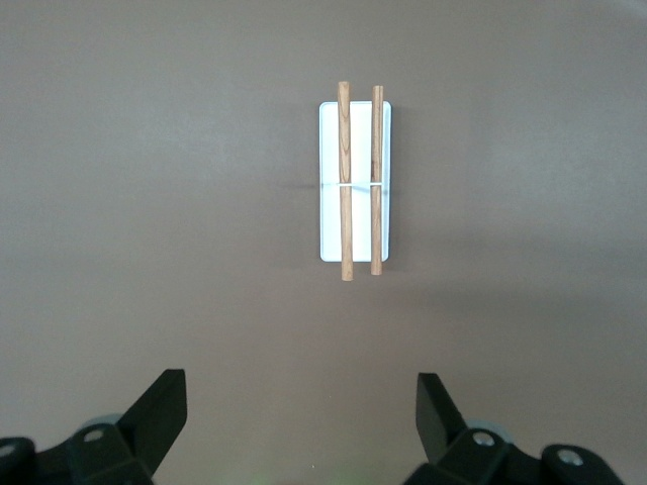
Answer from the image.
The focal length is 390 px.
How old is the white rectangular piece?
Can't tell from the photo.
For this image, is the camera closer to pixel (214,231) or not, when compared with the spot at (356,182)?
No.
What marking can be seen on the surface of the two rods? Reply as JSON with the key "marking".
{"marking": "wood grain"}
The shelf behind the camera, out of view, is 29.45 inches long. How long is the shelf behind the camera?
29.45 inches
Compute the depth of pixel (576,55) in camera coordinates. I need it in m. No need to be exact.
Approx. 0.55 meters.
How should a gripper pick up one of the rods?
Close the jaws gently across its narrow width, near the middle, and check that it isn't fastened to the white piece before lifting.
